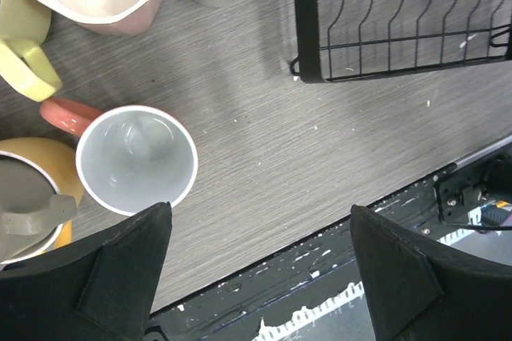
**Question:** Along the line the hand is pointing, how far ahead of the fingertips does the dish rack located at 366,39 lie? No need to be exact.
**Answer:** The gripper's remaining advance to be level with the dish rack located at 366,39 is 25 centimeters.

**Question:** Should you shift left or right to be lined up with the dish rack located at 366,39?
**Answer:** From the hand's current position, the dish rack located at 366,39 is to the right.

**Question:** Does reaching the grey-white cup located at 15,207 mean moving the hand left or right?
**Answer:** To bring the tool in line with the grey-white cup located at 15,207, nudge it left.

